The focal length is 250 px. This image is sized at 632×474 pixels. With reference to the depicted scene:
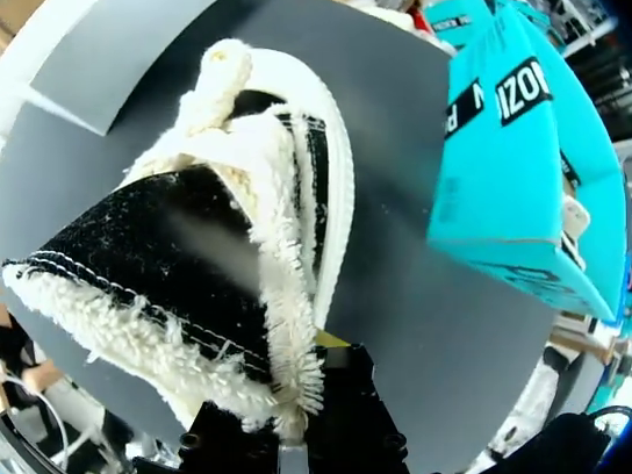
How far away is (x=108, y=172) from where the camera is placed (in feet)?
0.659

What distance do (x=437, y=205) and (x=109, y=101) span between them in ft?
1.283

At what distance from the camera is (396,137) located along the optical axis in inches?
9.50

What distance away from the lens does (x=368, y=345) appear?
0.231 metres

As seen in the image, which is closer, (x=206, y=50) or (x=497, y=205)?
(x=497, y=205)

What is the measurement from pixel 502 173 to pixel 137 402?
449 millimetres

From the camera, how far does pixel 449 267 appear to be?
0.246m

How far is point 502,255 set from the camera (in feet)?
0.523

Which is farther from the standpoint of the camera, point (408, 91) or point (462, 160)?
point (408, 91)

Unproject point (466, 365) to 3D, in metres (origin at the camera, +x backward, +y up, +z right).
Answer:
(-0.249, -0.168, 0.203)

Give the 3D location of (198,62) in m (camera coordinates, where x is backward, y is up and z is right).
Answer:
(-0.216, 0.212, -0.137)

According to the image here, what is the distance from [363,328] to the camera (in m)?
0.231

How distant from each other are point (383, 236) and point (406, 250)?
29mm

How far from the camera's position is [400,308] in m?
0.237

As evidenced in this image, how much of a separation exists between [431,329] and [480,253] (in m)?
0.104

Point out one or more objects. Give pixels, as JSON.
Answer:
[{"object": "shoe", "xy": [155, 238]}]

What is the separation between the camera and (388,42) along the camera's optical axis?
0.247 meters
